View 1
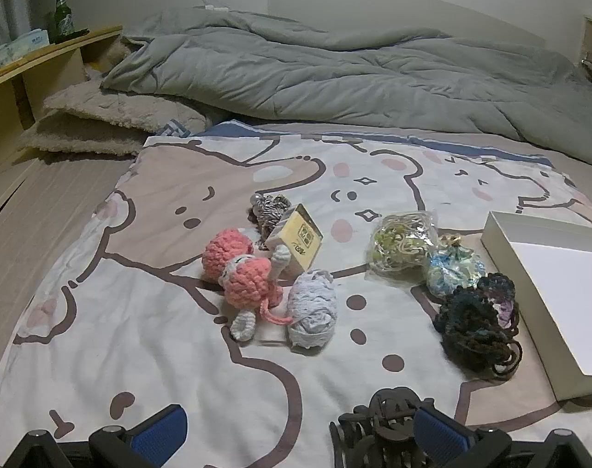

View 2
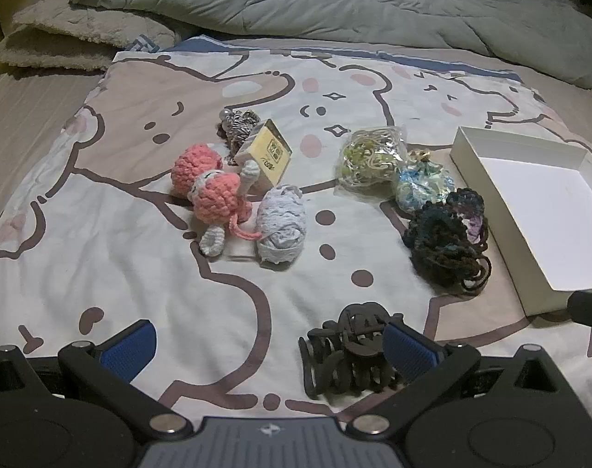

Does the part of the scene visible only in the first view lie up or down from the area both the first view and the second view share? up
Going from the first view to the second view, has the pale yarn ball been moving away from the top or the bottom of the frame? the bottom
